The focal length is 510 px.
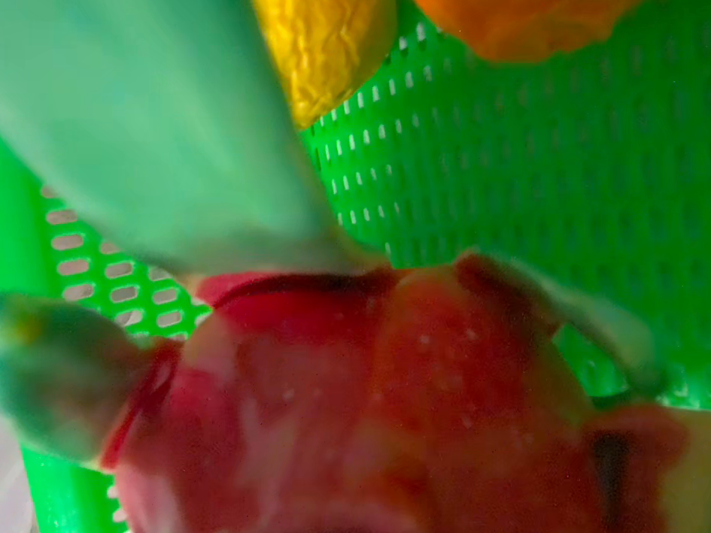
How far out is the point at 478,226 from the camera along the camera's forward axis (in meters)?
0.145

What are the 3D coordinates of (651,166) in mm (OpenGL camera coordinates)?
(68, 22, -114)

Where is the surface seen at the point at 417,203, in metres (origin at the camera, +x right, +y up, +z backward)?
(0.020, 0.019, -0.158)

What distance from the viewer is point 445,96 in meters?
0.144

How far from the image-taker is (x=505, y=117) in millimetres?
134

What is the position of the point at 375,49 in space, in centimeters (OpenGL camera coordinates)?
(0.5, 5.3, -12.9)

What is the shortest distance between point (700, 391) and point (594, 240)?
40 mm

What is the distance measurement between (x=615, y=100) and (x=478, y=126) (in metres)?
0.035

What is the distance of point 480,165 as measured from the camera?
141mm

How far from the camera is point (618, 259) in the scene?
0.404 ft

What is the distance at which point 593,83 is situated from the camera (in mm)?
118

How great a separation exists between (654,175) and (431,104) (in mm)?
62

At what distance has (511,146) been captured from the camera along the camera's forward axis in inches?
5.28

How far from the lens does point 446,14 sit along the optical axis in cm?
8.3

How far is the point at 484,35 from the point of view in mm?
83
